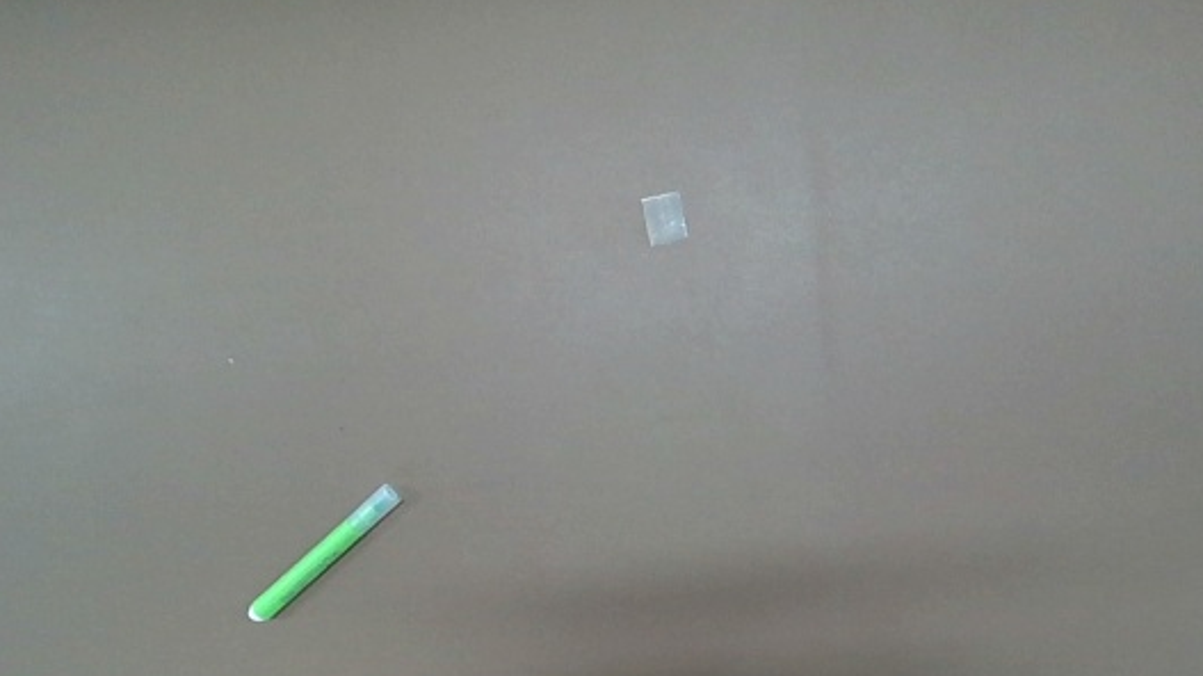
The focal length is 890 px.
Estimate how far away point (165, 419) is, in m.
0.60
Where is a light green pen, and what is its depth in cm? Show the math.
Position in the image: (343, 537)
Opposite edges: (251, 619), (394, 491)
Apparent size = √((394 - 251)² + (619 - 491)²) = 192 px
Physical size ≈ 13.4 cm
Depth = focal length × physical size / apparent size = 890 × 13.4 / 192 = 62.1 cm
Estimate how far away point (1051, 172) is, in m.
0.52
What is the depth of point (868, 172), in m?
0.53
